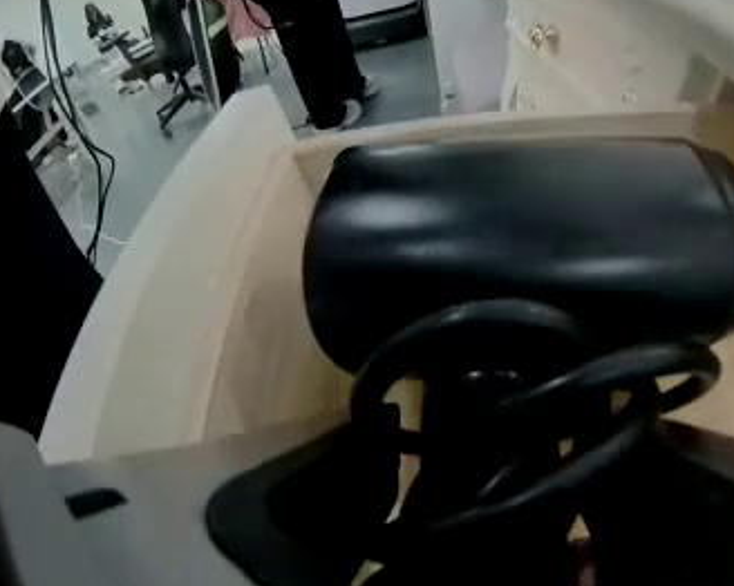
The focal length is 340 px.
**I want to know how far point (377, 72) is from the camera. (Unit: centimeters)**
About 169.6 centimeters

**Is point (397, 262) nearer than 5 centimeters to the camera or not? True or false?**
False

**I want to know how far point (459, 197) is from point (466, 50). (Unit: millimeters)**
About 1150 millimeters

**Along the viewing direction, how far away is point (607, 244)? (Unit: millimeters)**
About 54 millimeters

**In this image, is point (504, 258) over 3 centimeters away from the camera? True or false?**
True

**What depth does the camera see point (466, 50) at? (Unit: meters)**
About 0.890 meters

